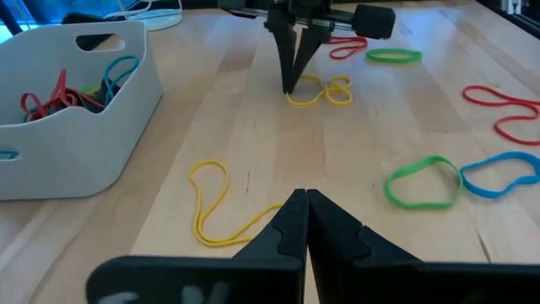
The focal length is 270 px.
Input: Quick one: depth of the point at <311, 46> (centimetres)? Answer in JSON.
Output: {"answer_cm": 30.3}
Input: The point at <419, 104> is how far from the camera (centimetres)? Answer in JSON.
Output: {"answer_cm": 29.9}
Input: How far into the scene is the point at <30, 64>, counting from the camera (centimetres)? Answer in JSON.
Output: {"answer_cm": 29.5}
